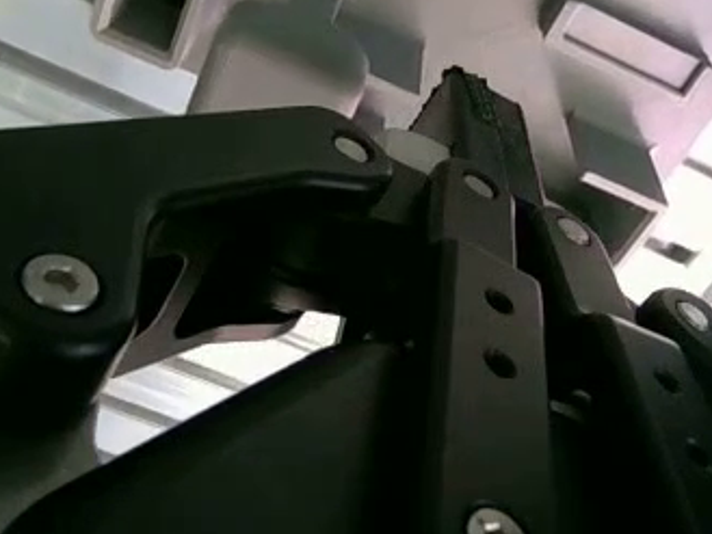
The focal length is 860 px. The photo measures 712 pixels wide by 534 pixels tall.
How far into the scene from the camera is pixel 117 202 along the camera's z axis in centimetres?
8.9

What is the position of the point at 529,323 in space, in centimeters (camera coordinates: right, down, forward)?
(1.9, 0.6, 9.6)

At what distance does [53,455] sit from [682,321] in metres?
0.083

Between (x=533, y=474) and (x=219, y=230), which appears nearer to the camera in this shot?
(x=533, y=474)

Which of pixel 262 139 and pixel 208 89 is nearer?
pixel 262 139

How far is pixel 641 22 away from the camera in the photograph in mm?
281

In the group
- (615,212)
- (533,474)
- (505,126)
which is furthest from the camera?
(615,212)

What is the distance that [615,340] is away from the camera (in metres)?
0.100

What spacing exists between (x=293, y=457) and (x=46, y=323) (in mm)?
24

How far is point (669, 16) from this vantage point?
27.9 cm

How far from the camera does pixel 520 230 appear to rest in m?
0.130

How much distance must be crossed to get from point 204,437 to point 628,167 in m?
0.247

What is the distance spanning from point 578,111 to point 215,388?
0.715 ft

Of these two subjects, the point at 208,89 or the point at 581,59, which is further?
the point at 581,59

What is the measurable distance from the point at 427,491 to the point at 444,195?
0.178ft

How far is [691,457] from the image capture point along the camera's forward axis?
87 millimetres

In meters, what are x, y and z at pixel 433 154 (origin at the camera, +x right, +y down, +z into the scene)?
(0.013, -0.019, 0.141)

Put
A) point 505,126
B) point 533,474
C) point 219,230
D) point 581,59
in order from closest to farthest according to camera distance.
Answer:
point 533,474 → point 219,230 → point 505,126 → point 581,59

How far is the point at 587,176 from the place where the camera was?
10.91 inches

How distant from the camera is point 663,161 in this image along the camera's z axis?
0.315 meters

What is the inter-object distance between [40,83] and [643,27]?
222 millimetres

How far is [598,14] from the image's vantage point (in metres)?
0.272

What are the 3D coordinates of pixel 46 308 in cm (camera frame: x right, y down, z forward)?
(-2.6, 0.3, 7.5)
